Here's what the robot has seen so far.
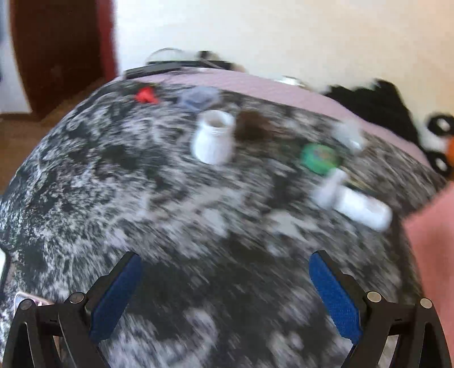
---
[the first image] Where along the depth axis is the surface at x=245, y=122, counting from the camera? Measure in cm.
30.9 centimeters

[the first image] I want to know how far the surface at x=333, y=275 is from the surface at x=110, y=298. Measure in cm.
10.9 centimeters

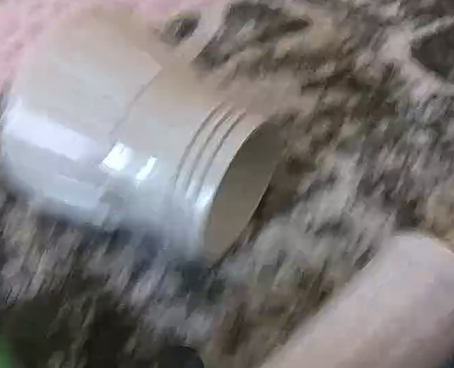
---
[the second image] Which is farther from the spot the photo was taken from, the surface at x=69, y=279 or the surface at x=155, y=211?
the surface at x=69, y=279

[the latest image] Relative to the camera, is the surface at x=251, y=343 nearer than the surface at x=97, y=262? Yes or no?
yes

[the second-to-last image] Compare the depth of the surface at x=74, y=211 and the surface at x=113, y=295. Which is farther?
the surface at x=74, y=211

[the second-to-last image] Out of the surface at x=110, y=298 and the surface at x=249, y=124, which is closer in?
the surface at x=110, y=298

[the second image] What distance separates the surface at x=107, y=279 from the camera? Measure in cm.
14.6 centimeters

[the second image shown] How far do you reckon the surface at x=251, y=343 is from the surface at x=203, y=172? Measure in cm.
5.0 centimeters

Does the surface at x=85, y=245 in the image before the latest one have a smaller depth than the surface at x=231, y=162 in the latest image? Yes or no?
no

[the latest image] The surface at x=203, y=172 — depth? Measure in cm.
11.6 centimeters

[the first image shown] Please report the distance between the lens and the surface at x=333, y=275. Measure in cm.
7.5 centimeters

